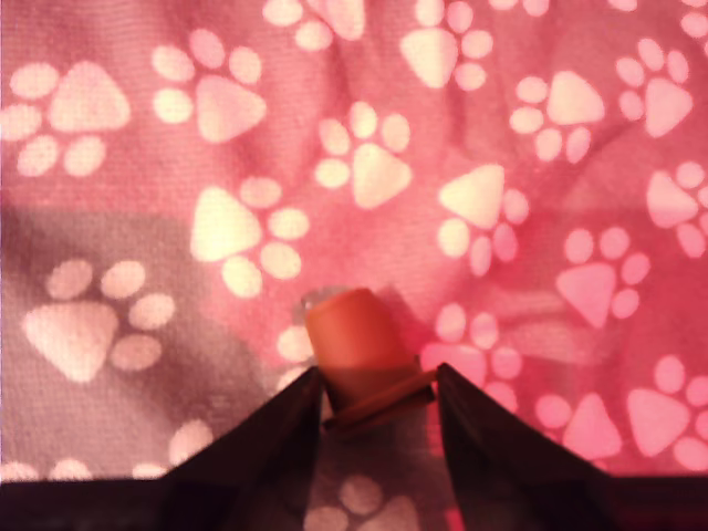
**I want to know how far the surface at (601,123) is from the camera.**
16.6 centimetres

**Work out how far the surface at (503,316) is from the camera's viewpoint.**
14.9 centimetres

**Please give distance of the surface at (601,123) from the surface at (117,434).**
17.1 centimetres

**How far is the surface at (662,147) from the surface at (503,316)?**
8.4 centimetres

